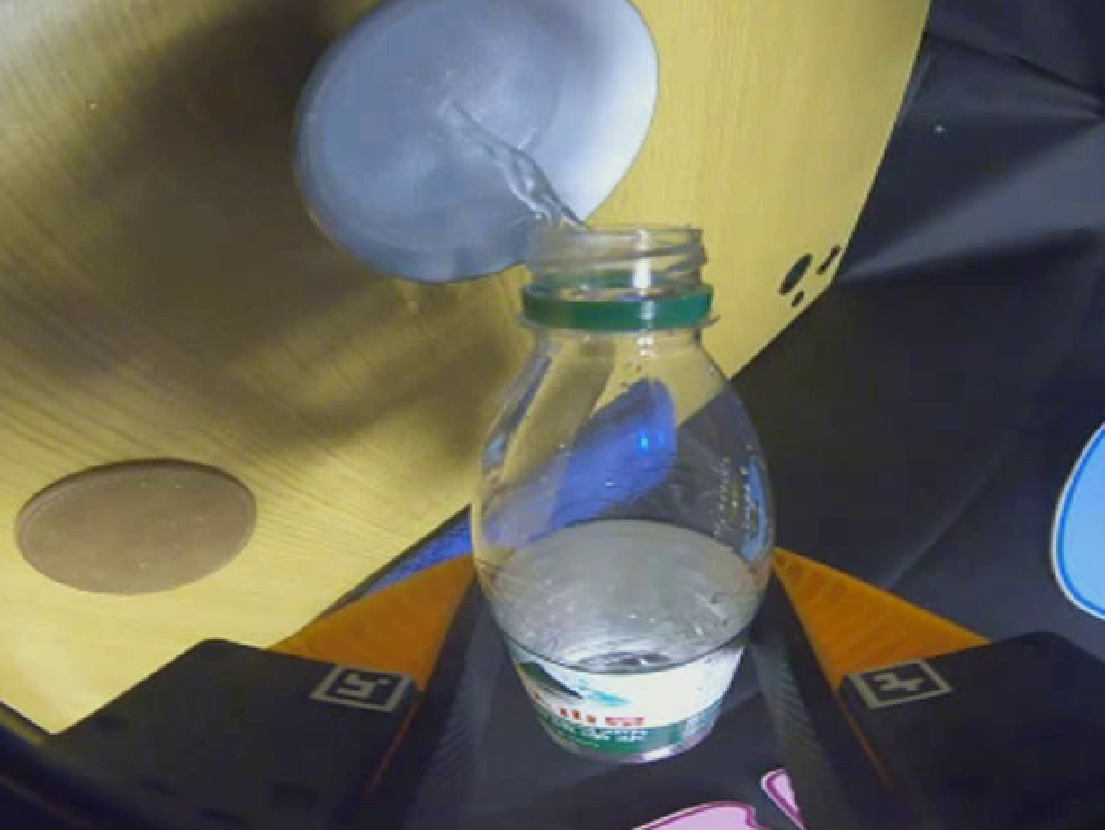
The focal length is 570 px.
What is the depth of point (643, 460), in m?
0.094
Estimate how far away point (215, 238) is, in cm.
11.2
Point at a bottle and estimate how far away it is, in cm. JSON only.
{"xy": [623, 494], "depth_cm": 9.3}
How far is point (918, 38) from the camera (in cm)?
39.8
